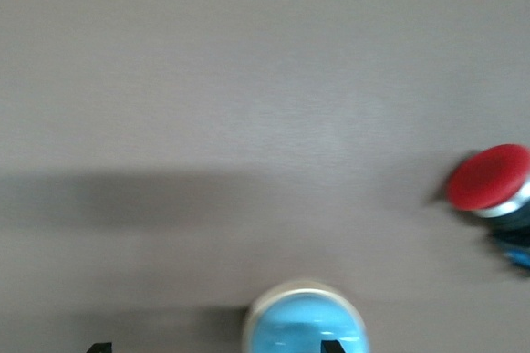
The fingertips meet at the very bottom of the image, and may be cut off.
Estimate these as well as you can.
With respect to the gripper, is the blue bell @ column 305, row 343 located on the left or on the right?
Right.
